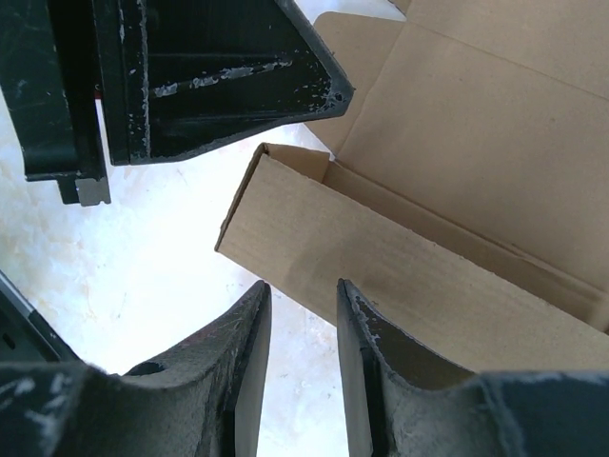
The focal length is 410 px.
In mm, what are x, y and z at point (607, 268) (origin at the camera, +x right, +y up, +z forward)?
(160, -21, 211)

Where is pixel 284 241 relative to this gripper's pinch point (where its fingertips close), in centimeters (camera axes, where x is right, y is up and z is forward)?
(-0.7, 1.6, 1.8)

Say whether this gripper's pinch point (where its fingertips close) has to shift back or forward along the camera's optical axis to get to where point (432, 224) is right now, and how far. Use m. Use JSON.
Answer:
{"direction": "forward", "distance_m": 0.089}

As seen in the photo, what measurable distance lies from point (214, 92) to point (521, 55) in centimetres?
18.4

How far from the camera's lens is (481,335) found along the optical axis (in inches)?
5.64

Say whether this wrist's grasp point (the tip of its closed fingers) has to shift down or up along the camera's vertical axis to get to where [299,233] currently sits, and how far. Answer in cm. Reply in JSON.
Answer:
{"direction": "up", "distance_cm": 1.9}

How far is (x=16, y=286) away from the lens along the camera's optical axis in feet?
1.108

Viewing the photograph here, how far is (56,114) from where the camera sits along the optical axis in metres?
0.086

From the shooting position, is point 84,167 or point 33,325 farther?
point 33,325

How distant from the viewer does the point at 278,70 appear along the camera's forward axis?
130mm

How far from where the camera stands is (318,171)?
9.44 inches

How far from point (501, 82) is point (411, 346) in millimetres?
196

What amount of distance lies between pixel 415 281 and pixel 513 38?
0.537 feet

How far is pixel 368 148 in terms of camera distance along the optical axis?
249 mm

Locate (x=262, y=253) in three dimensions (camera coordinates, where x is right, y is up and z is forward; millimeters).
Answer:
(-17, -10, 172)

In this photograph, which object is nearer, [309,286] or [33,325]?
[309,286]

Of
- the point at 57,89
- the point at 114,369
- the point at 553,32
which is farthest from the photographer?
the point at 114,369

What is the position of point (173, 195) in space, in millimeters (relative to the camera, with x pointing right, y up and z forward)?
(-92, 23, 291)

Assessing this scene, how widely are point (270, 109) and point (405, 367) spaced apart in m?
0.098

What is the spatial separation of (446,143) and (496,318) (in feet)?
0.410

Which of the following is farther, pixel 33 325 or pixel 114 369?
pixel 33 325

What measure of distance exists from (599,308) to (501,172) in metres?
0.088

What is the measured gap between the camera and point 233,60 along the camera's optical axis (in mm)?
120

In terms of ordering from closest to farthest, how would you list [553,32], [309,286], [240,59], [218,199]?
[240,59] → [309,286] → [553,32] → [218,199]

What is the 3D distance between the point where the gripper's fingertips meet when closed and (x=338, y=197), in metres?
0.037

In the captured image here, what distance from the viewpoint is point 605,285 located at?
21.1 centimetres

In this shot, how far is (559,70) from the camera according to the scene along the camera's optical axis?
217 mm
